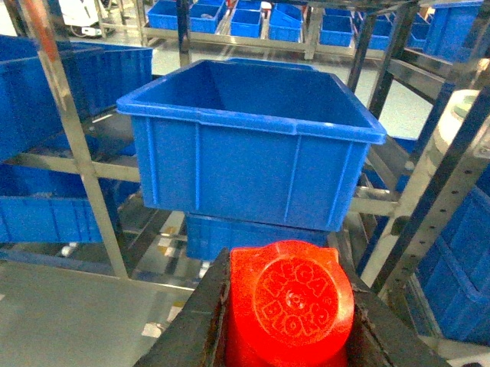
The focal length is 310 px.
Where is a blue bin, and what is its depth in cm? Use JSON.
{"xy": [245, 164], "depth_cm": 43.1}
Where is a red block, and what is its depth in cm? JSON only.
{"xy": [295, 302], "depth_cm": 7.1}
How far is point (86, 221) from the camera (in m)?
0.961
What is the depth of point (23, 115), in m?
0.616
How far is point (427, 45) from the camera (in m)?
1.131
